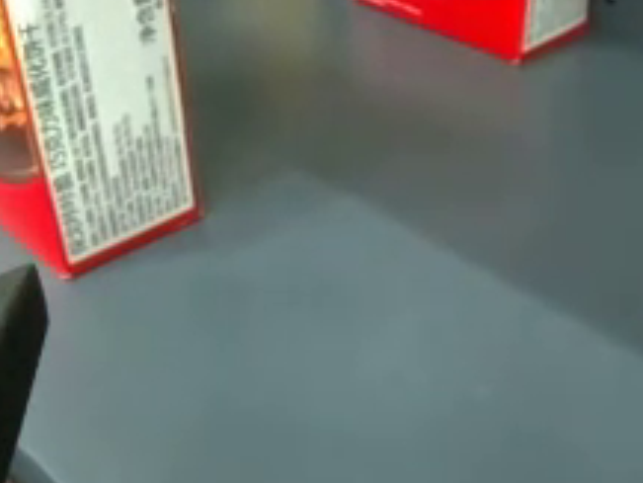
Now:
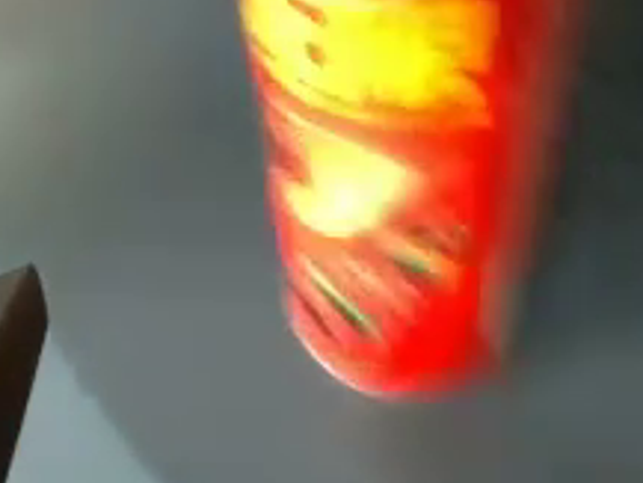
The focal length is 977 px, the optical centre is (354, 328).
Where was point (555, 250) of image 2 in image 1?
out of view
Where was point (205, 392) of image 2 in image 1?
out of view
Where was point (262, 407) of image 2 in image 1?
out of view
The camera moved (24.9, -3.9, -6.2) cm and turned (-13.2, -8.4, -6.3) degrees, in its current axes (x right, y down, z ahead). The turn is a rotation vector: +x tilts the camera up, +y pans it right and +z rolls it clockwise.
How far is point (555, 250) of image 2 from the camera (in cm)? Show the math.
Same point in image 1: out of view, so can't triangulate
Depth ≈ 32.5 cm
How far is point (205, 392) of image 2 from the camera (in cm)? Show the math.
Same point in image 1: out of view, so can't triangulate
Depth ≈ 29.9 cm
